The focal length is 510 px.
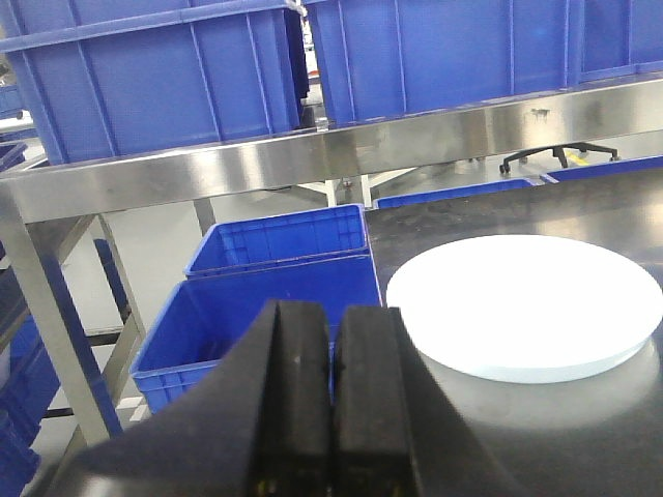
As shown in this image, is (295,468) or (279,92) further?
(279,92)

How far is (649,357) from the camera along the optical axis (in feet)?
1.03

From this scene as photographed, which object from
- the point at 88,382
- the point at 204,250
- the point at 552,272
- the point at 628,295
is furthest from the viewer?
the point at 204,250

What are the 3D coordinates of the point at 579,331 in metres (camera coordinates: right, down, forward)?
(0.170, 0.069, 0.336)

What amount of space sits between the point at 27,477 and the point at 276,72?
1.36 meters

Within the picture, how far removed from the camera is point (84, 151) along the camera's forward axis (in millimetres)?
656

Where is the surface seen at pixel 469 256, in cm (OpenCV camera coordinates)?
(12.8, 2.5, 43.5)

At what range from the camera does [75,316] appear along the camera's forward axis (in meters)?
0.74

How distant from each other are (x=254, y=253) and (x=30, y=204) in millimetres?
858

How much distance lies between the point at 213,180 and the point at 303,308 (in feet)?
1.73

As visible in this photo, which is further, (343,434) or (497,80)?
(497,80)

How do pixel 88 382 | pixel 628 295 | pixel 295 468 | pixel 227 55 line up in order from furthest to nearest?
pixel 88 382 → pixel 227 55 → pixel 628 295 → pixel 295 468

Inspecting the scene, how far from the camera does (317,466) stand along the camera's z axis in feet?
0.25

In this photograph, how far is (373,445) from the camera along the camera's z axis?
0.238 feet

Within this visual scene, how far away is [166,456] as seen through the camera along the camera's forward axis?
60mm

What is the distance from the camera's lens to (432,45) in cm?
62.1

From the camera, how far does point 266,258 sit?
1477 millimetres

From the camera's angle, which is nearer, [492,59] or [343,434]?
[343,434]

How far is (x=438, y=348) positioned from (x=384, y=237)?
220 mm

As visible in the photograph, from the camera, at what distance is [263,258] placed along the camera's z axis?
147.7 centimetres

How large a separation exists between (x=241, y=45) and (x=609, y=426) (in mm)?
529

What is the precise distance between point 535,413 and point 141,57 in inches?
22.14

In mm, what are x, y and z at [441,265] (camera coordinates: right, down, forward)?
(102, 33, 427)
